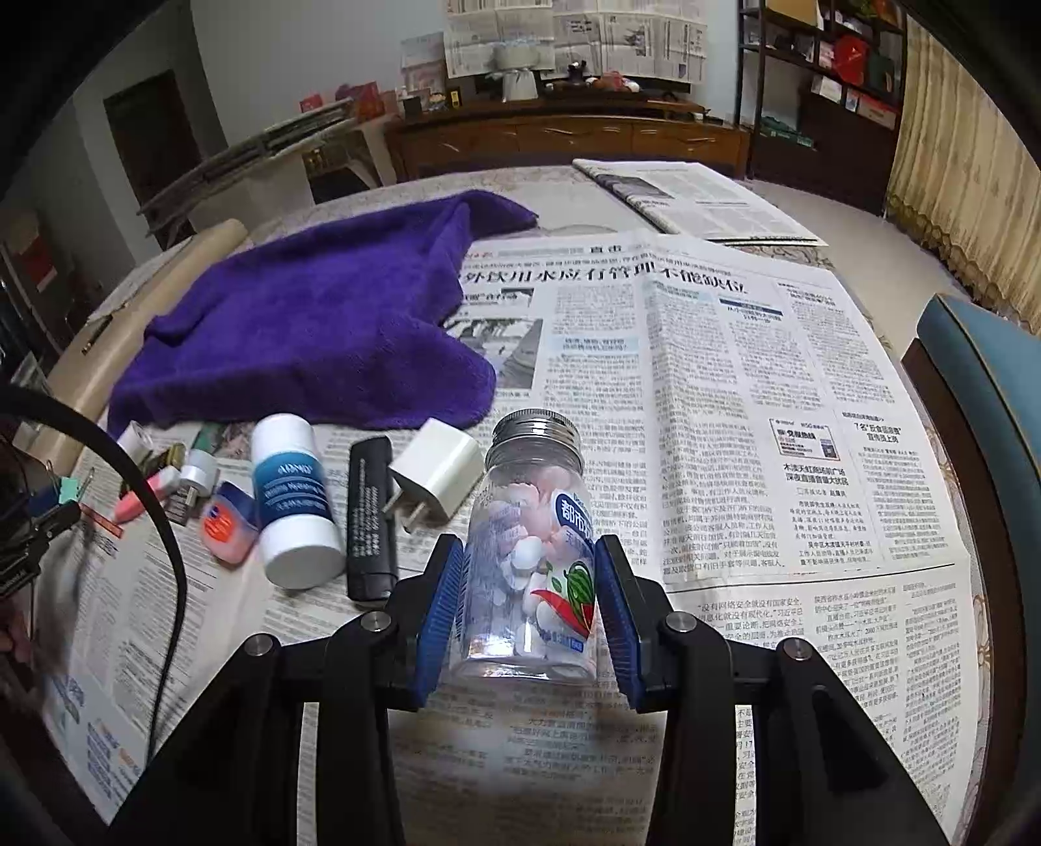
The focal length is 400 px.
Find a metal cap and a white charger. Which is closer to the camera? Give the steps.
Metal cap: pixel (529, 424), depth ≈ 11.5 cm
White charger: pixel (439, 468), depth ≈ 15.0 cm
Compare the depths: 11.5 < 15.0
Closer: metal cap
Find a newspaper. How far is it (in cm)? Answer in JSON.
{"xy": [764, 474], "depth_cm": 15.9}
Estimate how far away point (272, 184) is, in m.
1.059
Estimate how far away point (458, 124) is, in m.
1.504
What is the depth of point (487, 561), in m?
0.100
